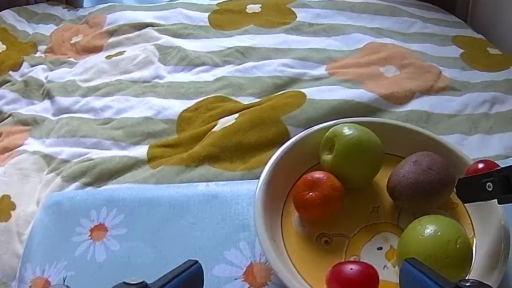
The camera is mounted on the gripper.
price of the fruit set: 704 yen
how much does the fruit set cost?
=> 704 yen
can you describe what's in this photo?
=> a cream bowl with a yellow cartoon design inside holds some fruit-like items in green, orange, brown and red. it's on a light blue mat with white daisies, and behind that is a striped cloth with big flowers. dark gripper parts poke in along the bottom and right edges.
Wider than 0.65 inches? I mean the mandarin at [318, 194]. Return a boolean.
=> True
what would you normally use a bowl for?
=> holding or serving food
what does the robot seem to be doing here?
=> it looks like it's picking up or placing fruit-like items at the bowl.
